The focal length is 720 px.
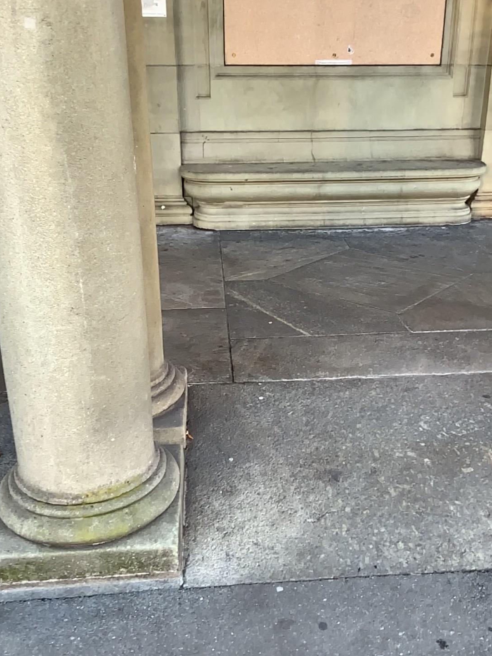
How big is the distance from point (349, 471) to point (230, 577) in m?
0.69

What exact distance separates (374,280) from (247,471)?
7.56ft

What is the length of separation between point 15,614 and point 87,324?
0.85 meters

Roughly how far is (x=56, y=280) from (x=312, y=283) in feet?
9.45

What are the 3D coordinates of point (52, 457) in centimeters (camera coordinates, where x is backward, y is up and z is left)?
(-211, -38, 56)

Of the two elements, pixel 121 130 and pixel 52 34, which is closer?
pixel 52 34

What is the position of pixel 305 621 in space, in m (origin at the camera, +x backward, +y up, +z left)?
(-2.00, -0.81, -0.17)

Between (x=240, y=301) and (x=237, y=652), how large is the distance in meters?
2.64

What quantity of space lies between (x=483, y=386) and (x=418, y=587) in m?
1.38

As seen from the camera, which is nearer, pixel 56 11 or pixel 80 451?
pixel 56 11

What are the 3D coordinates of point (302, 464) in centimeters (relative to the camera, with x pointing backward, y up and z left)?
(-271, -51, -21)

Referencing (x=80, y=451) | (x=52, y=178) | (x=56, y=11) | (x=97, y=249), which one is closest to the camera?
(x=56, y=11)

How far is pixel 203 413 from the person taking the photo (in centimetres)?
307

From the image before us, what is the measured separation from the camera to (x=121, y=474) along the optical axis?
217 cm

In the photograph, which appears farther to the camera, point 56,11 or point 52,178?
point 52,178

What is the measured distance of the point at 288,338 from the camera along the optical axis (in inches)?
150

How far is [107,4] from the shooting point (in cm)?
174

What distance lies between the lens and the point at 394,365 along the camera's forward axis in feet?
11.4

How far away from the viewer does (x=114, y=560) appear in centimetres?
215

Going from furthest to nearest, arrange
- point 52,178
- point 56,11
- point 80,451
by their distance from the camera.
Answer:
point 80,451
point 52,178
point 56,11

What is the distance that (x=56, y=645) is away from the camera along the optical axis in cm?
194

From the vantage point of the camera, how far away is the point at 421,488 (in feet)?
8.38

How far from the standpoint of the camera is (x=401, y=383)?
3.31 meters
